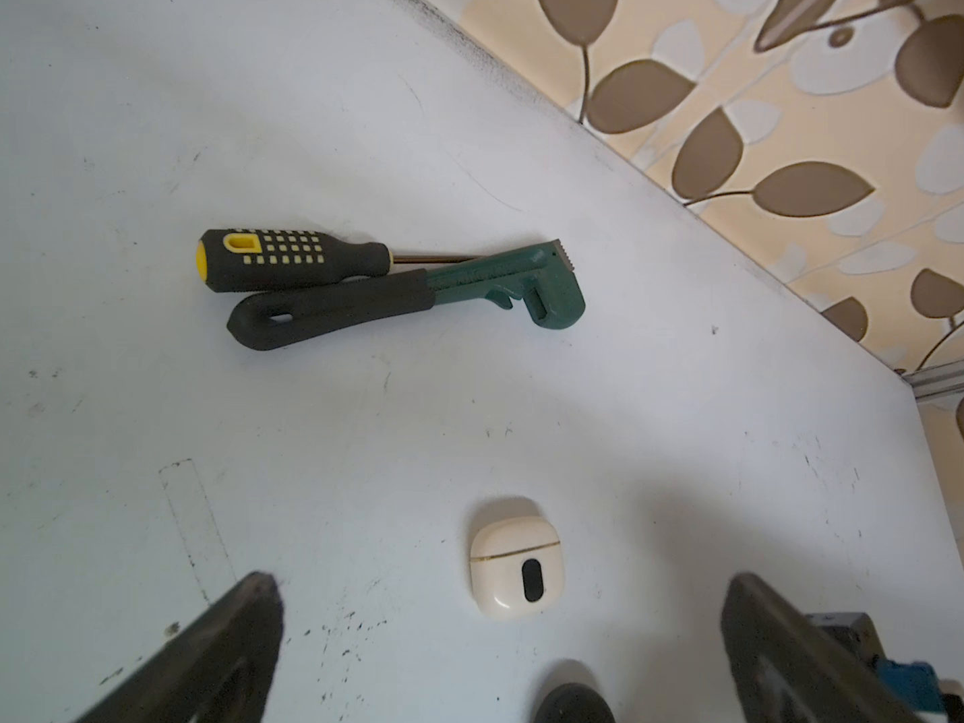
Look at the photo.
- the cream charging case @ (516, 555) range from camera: 23 centimetres
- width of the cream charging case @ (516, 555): 5 centimetres
